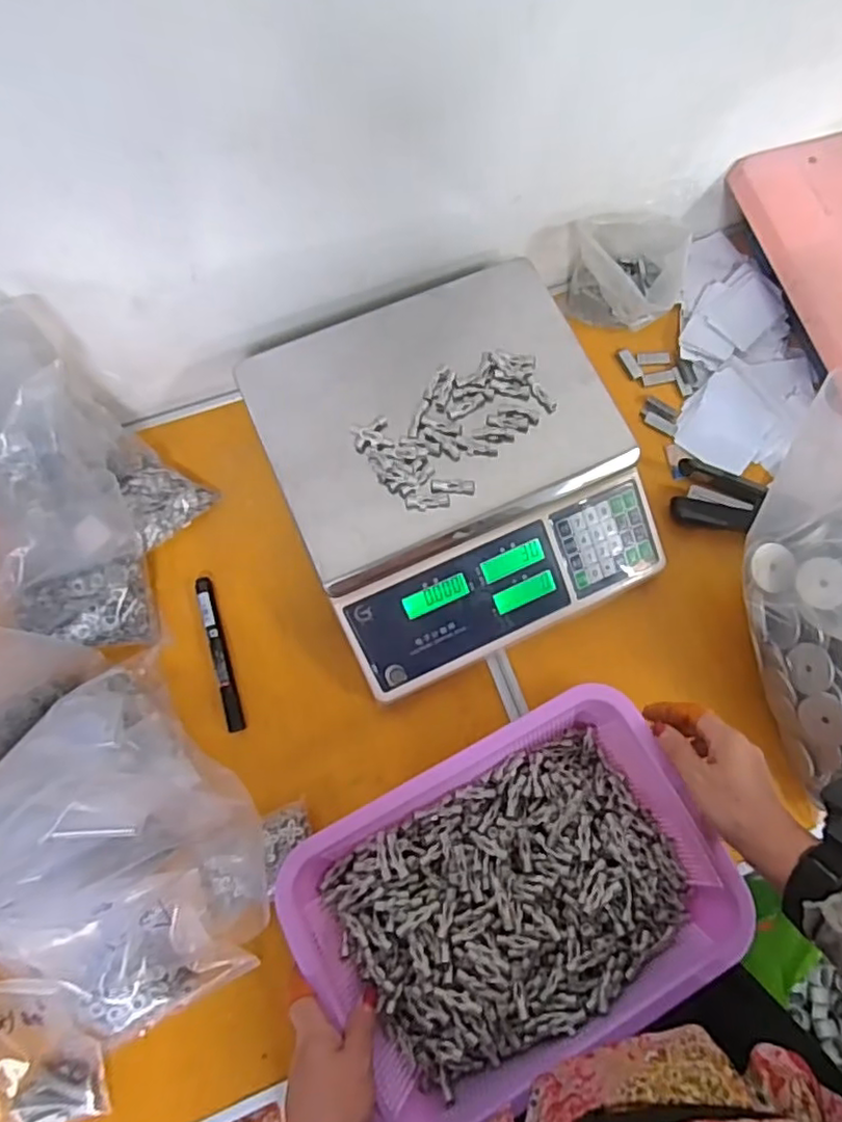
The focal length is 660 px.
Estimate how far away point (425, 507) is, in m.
0.539
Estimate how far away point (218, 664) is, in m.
0.583
